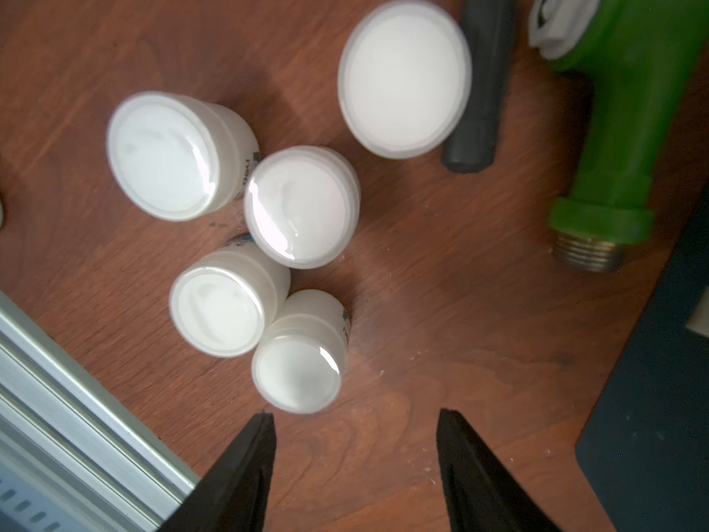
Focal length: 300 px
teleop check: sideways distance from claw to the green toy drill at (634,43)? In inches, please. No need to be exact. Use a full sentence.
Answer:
The left/right gap between the gripper fingers and the green toy drill at (634,43) measures 3 inches to the right.
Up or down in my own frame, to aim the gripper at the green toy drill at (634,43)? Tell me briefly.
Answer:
Shift up.
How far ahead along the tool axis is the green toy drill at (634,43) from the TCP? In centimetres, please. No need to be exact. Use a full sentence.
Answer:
In the pointing direction, the distance still to close between the jaws and the green toy drill at (634,43) is 3 centimetres.
